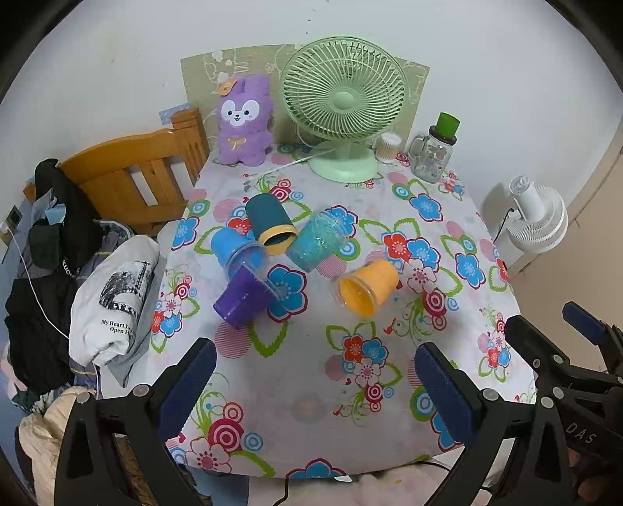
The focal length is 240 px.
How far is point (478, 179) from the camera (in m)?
0.69
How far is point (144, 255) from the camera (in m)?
0.54
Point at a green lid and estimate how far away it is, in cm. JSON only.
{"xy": [446, 127], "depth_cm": 41.4}
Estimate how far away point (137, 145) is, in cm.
46.4
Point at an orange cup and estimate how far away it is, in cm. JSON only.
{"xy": [381, 281], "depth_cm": 32.5}
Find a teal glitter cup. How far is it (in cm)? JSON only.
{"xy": [323, 234], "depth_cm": 35.7}
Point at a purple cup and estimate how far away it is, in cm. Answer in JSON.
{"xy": [247, 296], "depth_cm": 30.4}
